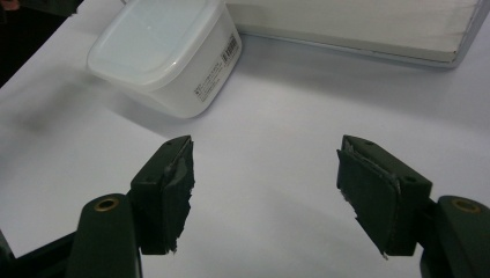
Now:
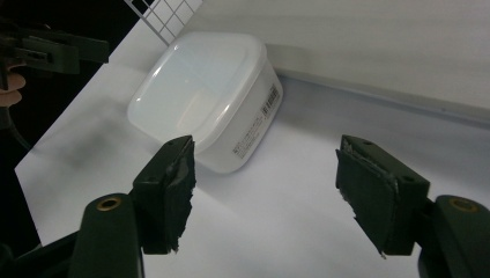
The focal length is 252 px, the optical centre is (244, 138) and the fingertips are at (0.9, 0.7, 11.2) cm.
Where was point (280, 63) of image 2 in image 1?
[239, 19]
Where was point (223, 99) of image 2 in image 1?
[183, 40]
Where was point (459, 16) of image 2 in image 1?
out of view
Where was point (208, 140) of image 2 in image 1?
[167, 78]
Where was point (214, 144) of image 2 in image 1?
[173, 82]
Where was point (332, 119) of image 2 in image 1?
[291, 69]
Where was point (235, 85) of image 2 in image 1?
[195, 27]
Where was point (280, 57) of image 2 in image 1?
[239, 15]
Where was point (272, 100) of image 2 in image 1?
[231, 49]
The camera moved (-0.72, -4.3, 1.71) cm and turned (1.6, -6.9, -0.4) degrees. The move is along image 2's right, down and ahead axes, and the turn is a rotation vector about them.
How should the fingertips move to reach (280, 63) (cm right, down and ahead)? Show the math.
Same point in image 1: (239, 19)
Lens distortion: small
Without the rotation = (239, 19) rotated by (-1.6, 6.9, 0.4) degrees = (270, 27)
Shift in y = 27 − 63 = -36 px
Pixels from centre = 27 − 138 = -111 px
Depth = (focal length × move down − pixels from centre × move ahead) ÷ shift = (252 × (-4.3) − (-111) × 1.71) ÷ (-36) = (-1083.6 − (-189.81)) ÷ (-36) = -893.79 ÷ (-36) = 24.8 cm
Right of the camera = (x − centre x) × depth ÷ focal length = (280 − 244) × 24.8 ÷ 252 = 3.5 cm
Down from the camera = (y − centre y) × depth ÷ focal length = (63 − 138) × 24.8 ÷ 252 = -7.4 cm
From the fingertips = (right, down, depth) − fingertips = (3.5, -7.4, 24.8) − (0.9, 0.7, 11.2) = (2.6, -8.1, 13.6) cm
Would closing now pinch that exact spot? no
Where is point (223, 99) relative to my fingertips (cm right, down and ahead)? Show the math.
Same point in image 1: (183, 40)
Lens distortion: small
Without the rotation = (183, 40) rotated by (-1.6, 6.9, 0.4) degrees = (215, 50)
Shift in y = 50 − 99 = -49 px
Pixels from centre = 50 − 138 = -88 px
Depth = (focal length × move down − pixels from centre × move ahead) ÷ shift = (252 × (-4.3) − (-88) × 1.71) ÷ (-49) = (-1083.6 − (-150.48)) ÷ (-49) = -933.12 ÷ (-49) = 19.0 cm
Right of the camera = (x − centre x) × depth ÷ focal length = (223 − 244) × 19.0 ÷ 252 = -1.6 cm
Down from the camera = (y − centre y) × depth ÷ focal length = (99 − 138) × 19.0 ÷ 252 = -2.9 cm
From the fingertips = (right, down, depth) − fingertips = (-1.6, -2.9, 19.0) − (0.9, 0.7, 11.2) = (-2.5, -3.6, 7.8) cm
Would closing now pinch that exact spot? no
